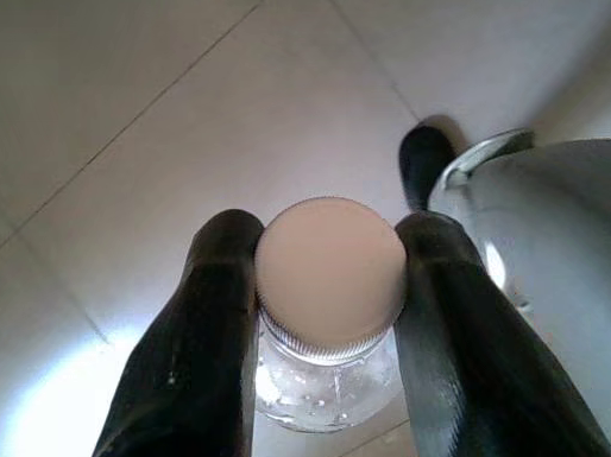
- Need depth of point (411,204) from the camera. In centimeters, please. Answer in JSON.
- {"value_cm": 62.6}
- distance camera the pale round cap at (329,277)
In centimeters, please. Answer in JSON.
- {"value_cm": 8.3}
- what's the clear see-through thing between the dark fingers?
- a capped bottle
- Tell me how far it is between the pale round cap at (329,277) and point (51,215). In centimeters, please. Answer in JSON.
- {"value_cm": 74.6}
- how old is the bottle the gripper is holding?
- Can't tell the bottle's age from a photo.
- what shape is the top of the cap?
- The top of the cap is round.
